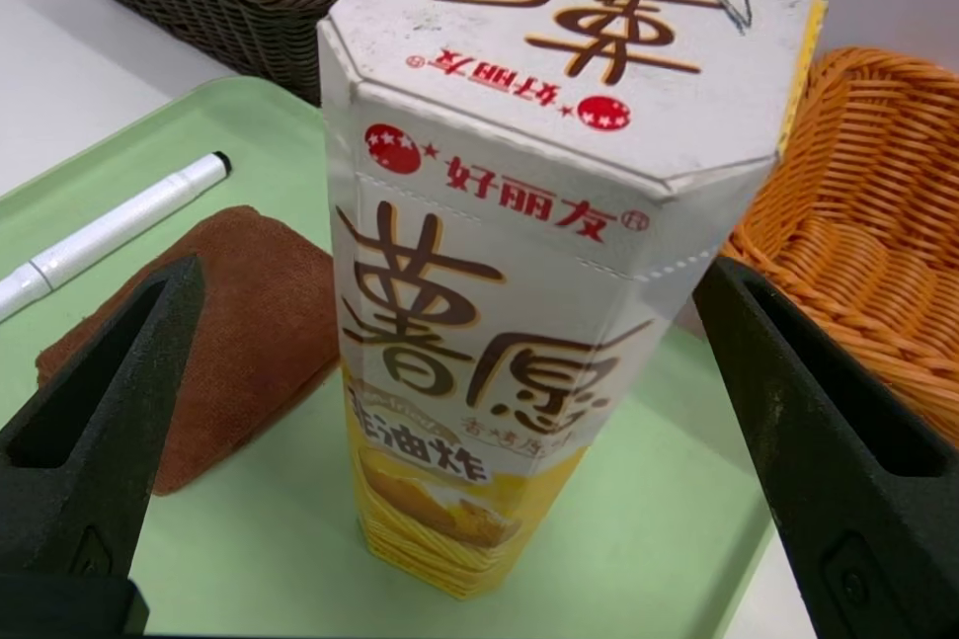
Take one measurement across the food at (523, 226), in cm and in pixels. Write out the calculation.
Actual size ≈ 5.9 cm
Opposite edges: (321, 96), (670, 322)
Size in the image = √((670 - 321)² + (322 - 96)²) = 416 px
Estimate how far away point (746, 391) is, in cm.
10.0
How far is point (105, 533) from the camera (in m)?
0.078
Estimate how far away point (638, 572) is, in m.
0.244
